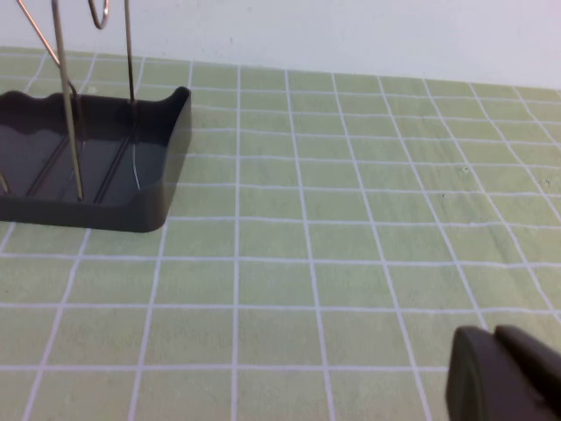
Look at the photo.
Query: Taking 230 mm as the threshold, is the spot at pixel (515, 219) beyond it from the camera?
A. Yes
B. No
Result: A.
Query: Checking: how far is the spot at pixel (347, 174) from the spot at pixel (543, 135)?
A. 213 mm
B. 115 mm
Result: A.
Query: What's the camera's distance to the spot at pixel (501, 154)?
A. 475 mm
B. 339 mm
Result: A.
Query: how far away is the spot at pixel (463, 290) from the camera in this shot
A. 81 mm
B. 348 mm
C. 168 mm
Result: B.
